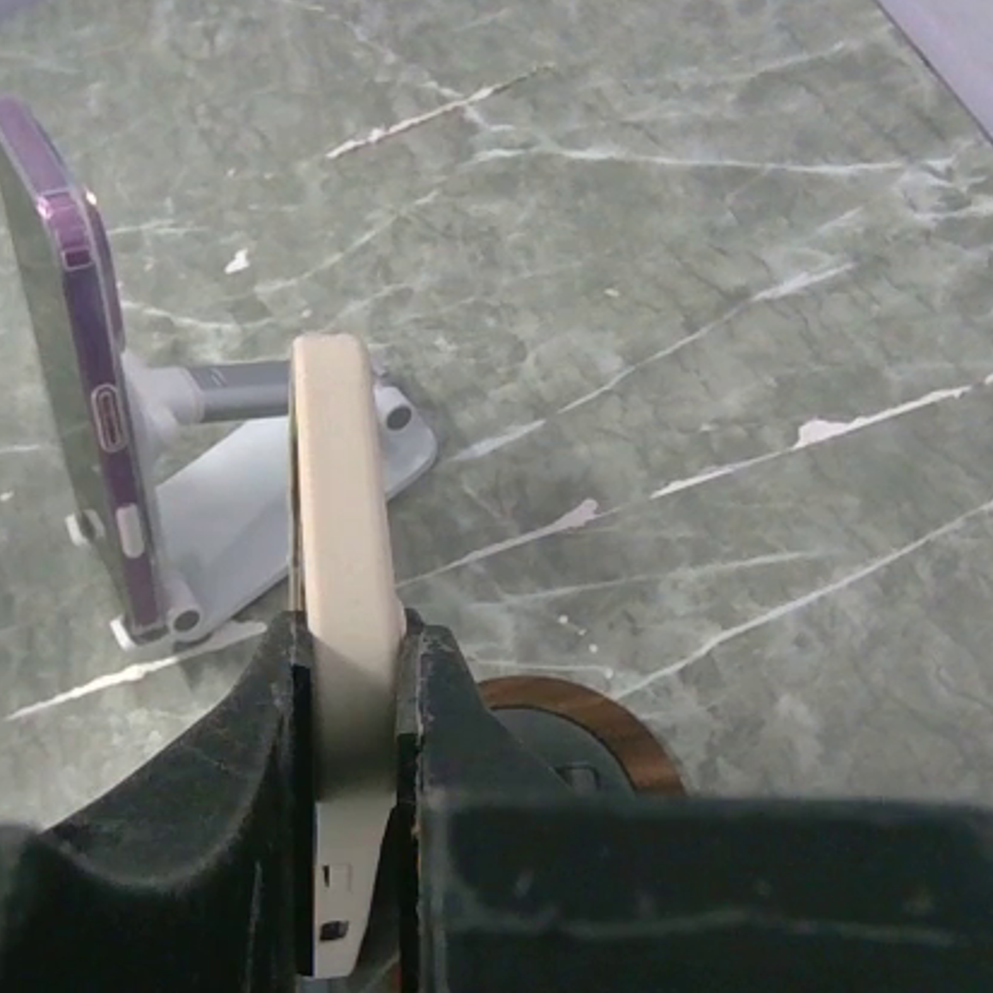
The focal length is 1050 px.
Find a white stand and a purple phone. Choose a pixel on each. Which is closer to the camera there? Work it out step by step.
White stand: at (219, 503), depth ≈ 37.1 cm
Purple phone: at (51, 205), depth ≈ 22.9 cm
Depths: 22.9 < 37.1
Closer: purple phone
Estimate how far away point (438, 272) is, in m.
0.398
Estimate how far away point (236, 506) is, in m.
0.367
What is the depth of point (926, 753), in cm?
25.1
